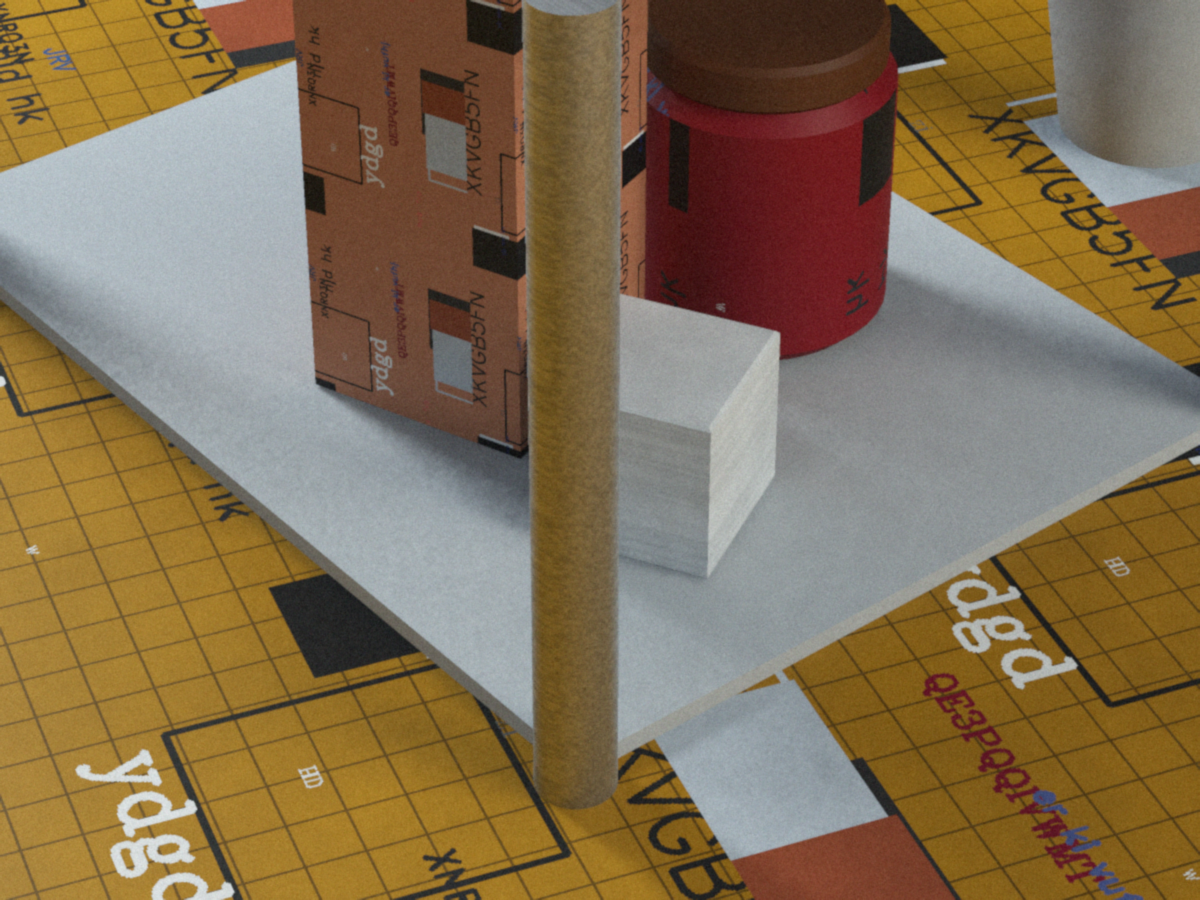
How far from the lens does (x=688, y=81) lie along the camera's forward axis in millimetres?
960

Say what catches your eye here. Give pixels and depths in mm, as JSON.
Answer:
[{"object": "block", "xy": [692, 432], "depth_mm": 898}]

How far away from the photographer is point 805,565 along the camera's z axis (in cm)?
93.1

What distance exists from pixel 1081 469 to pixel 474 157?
0.649 feet

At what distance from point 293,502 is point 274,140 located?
198 mm

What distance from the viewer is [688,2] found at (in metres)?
0.981

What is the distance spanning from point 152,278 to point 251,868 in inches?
10.36

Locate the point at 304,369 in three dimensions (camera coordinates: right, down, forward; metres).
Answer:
(-0.088, -0.024, 1.007)

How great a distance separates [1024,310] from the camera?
3.387 ft

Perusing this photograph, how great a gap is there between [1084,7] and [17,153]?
0.352 meters

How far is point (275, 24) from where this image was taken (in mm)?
1187

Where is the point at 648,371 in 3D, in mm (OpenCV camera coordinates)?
(13, -21, 917)

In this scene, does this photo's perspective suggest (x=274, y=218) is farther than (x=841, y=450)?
Yes

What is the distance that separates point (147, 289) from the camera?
1.042m

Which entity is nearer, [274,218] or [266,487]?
[266,487]

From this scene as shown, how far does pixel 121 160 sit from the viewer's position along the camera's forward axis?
1.103 m

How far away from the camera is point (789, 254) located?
982 millimetres
